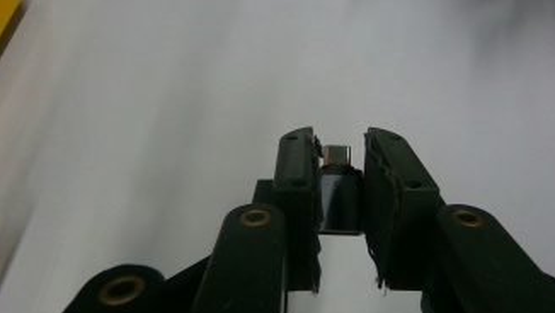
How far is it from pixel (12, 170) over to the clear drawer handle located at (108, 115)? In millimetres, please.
clear drawer handle not visible
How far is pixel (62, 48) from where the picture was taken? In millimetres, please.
226
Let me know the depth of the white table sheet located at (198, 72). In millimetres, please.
213
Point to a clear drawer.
no clear drawer in view
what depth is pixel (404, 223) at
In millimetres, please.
74
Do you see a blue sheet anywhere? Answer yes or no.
no
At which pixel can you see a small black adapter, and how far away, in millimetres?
(339, 198), 90 mm
